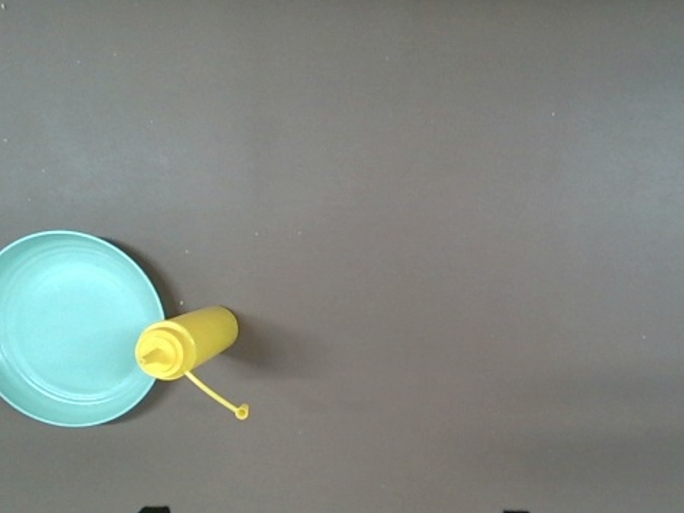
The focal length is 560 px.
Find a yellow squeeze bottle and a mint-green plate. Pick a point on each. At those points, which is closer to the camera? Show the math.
Yellow squeeze bottle: at (173, 345), depth: about 43.3 cm
Mint-green plate: at (63, 304), depth: about 57.4 cm
Depths: 43.3 < 57.4
Answer: yellow squeeze bottle
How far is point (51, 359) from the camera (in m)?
0.581
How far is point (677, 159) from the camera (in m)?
0.555
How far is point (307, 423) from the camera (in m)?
0.594
